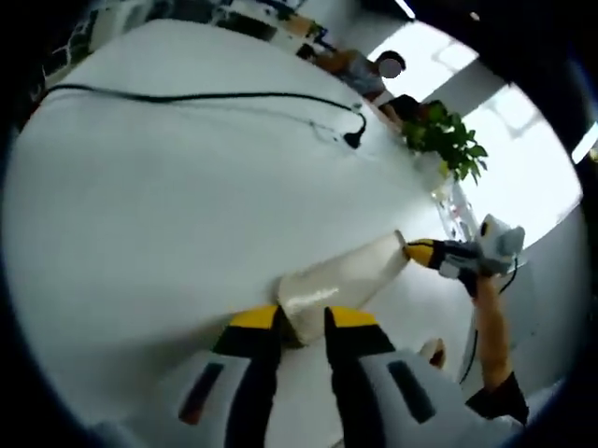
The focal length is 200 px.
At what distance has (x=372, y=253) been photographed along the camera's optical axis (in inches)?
8.59

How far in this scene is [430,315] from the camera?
0.824ft

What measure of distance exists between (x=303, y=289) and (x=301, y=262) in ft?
0.074

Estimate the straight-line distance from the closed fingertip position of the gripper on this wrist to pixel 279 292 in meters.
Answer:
0.015

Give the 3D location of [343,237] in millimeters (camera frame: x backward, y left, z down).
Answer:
(-200, -40, 17)

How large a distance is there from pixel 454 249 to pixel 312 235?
234 millimetres

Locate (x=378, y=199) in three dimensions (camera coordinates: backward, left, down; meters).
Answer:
(-0.303, -0.121, -0.035)

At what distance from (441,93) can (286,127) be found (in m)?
2.974

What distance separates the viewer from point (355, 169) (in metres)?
0.300

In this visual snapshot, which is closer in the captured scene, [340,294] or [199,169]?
[199,169]

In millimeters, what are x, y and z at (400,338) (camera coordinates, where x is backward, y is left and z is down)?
(-182, -114, 140)

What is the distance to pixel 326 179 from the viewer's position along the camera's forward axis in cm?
23.3

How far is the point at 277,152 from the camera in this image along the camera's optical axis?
202 millimetres

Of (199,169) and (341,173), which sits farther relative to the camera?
(341,173)

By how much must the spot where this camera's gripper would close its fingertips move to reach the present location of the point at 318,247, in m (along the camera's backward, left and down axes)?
(-0.047, -0.014, -0.027)

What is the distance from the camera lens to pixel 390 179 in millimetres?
395

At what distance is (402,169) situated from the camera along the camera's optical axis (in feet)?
1.746

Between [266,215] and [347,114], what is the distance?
1.431 ft

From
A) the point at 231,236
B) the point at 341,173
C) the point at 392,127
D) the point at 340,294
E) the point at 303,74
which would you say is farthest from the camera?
the point at 392,127

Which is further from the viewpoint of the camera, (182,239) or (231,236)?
(231,236)

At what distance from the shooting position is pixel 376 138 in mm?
510

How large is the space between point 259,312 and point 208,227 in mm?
66

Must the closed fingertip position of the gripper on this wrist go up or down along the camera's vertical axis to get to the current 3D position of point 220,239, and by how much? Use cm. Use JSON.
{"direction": "up", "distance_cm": 3.8}

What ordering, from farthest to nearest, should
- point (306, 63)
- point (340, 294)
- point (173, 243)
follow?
point (306, 63), point (340, 294), point (173, 243)

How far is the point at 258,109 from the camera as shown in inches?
8.76

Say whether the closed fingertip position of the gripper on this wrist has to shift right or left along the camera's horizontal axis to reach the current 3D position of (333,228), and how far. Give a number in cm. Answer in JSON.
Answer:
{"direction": "right", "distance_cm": 3.1}

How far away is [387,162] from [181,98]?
45.4 cm
